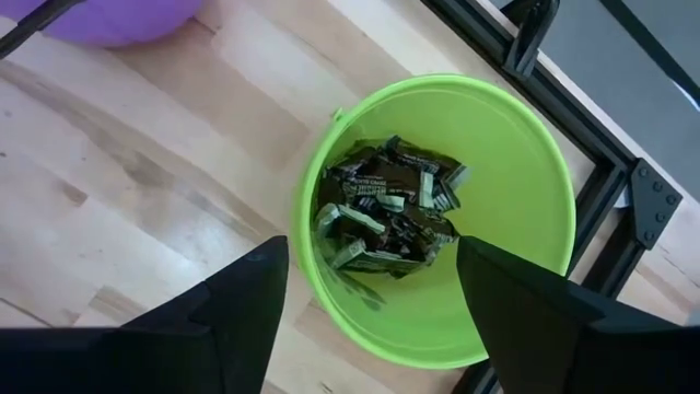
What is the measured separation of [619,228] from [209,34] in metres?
0.390

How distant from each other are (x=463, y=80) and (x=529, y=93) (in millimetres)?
171

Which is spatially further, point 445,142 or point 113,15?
point 445,142

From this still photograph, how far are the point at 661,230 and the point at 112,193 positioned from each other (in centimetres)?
45.9

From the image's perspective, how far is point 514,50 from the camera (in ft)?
0.925

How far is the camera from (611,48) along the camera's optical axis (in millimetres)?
1350

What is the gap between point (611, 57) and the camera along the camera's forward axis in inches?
53.18

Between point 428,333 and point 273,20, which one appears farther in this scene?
point 273,20

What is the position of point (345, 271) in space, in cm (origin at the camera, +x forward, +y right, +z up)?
(26.3, -0.2, -5.7)

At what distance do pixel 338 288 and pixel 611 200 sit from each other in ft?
0.868

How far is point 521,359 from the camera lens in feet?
0.253

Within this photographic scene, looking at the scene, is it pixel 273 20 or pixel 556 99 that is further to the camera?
pixel 556 99

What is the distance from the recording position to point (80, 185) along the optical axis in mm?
243

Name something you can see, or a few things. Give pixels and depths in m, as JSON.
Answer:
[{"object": "green bucket", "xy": [525, 187], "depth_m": 0.211}]

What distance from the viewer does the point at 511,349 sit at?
3.17 inches

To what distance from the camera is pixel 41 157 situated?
23.7 cm

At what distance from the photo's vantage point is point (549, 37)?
128.7cm

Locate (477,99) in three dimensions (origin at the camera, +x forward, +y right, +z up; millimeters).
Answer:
(187, 68, 51)
